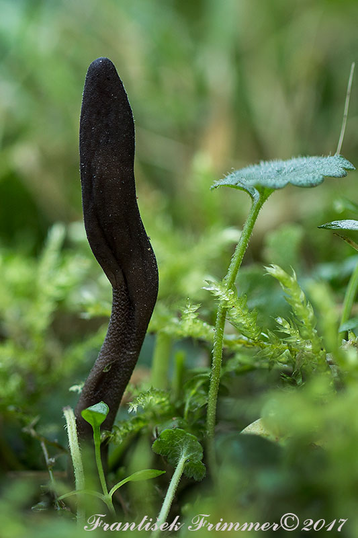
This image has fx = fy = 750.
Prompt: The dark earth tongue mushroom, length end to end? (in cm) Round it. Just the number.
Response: 5

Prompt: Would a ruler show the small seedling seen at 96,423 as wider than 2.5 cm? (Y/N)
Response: N

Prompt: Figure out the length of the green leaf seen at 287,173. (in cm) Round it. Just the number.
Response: 2

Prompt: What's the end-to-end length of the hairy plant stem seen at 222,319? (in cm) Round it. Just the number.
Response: 4

